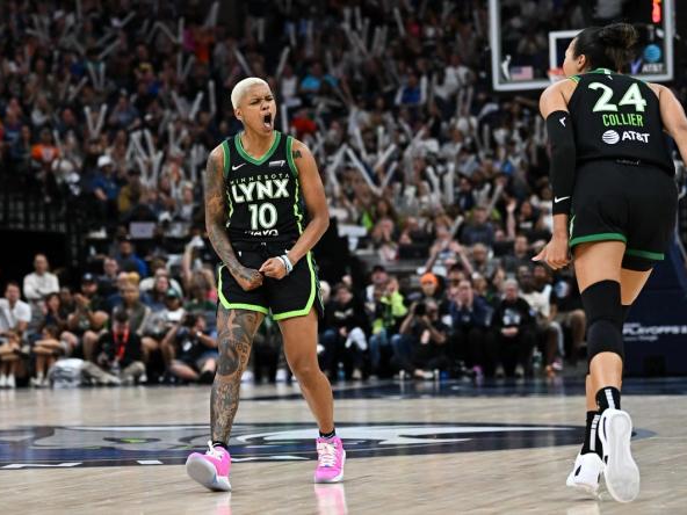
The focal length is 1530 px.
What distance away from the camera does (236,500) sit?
20.6ft

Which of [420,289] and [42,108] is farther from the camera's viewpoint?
[42,108]

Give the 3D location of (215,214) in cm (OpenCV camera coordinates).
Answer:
(-61, -21, 724)

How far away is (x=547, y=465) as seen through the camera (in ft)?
24.2

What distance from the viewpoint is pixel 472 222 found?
22.0 meters

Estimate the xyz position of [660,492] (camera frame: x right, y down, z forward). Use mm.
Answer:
(1267, 938, 6103)

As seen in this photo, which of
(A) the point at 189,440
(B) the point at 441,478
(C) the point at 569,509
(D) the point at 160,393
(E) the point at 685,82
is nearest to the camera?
(C) the point at 569,509

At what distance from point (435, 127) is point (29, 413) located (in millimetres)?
13500

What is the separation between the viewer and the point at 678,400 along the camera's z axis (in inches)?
504

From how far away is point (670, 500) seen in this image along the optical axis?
583 cm

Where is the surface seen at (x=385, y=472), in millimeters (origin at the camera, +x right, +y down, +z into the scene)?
(201, 1021, 7250)

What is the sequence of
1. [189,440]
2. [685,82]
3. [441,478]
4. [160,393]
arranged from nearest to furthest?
[441,478], [189,440], [160,393], [685,82]

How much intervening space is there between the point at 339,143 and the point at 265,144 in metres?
18.6

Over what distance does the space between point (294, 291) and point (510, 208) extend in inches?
597

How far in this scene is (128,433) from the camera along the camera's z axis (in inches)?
414

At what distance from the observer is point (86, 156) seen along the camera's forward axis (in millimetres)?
25887

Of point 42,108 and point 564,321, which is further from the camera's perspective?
point 42,108

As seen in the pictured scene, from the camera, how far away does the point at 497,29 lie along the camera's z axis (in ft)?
58.9

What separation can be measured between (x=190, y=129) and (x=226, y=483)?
20416 millimetres

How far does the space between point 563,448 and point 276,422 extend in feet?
10.9

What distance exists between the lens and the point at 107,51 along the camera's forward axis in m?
29.9

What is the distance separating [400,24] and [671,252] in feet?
41.5
